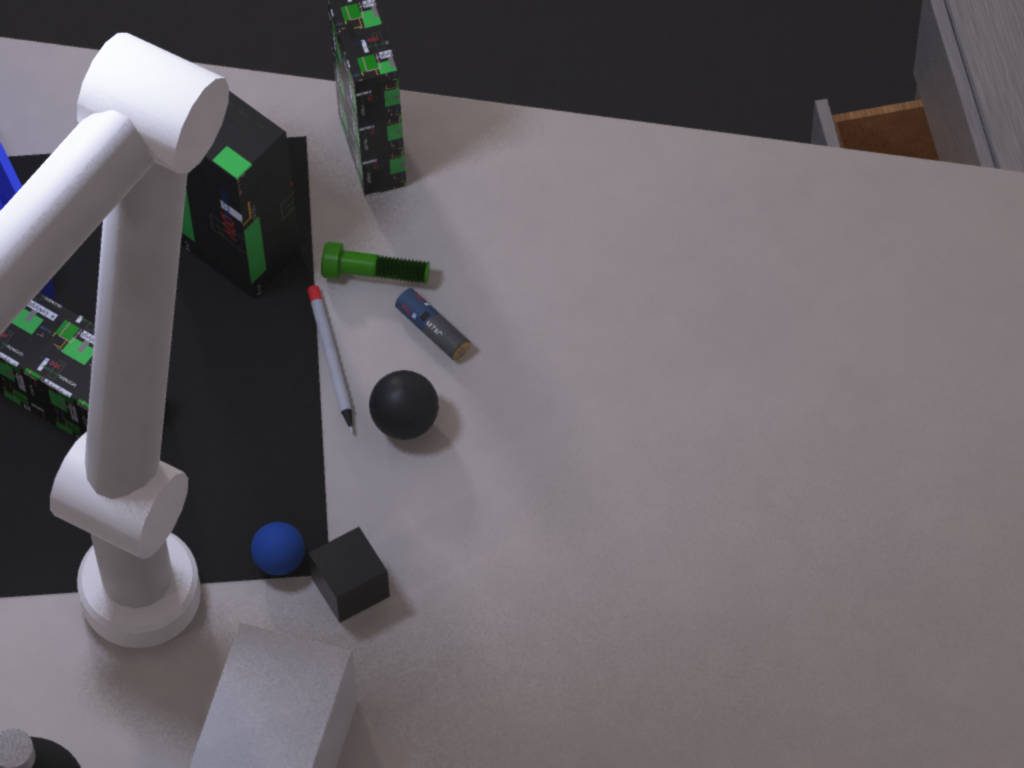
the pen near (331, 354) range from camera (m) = 3.37
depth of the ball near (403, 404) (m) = 3.30
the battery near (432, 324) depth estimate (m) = 3.37
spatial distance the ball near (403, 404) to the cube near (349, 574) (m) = 0.15
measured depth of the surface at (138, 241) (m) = 2.89
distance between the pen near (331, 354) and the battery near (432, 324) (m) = 0.09
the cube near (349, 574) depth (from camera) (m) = 3.23
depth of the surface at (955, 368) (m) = 3.37
